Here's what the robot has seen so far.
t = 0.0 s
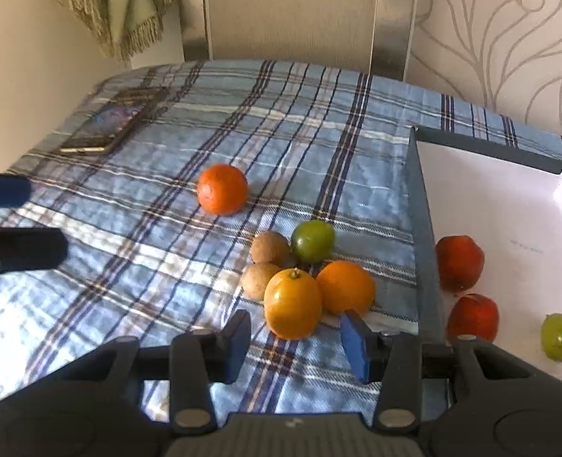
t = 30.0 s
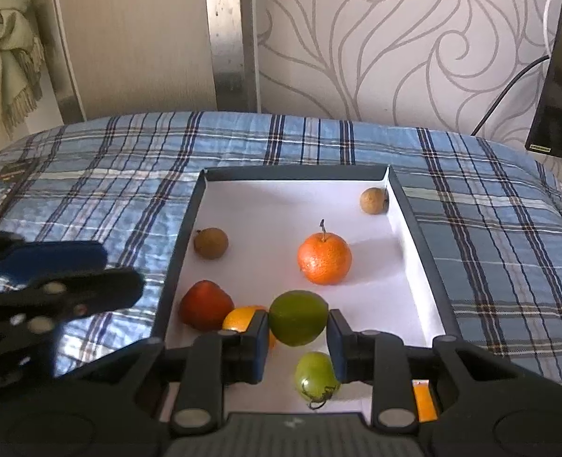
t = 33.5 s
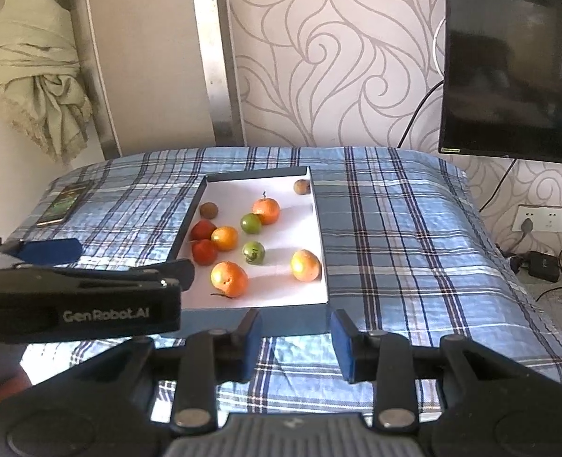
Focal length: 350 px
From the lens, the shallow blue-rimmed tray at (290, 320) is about 0.306 m away.
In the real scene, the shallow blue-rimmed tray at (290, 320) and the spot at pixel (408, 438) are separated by 0.262 m, point to point.
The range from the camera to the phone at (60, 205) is 0.610 m.
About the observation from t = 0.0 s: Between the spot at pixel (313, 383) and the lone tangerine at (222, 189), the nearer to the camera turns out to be the spot at pixel (313, 383).
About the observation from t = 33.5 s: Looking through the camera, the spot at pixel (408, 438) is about 0.049 m away.
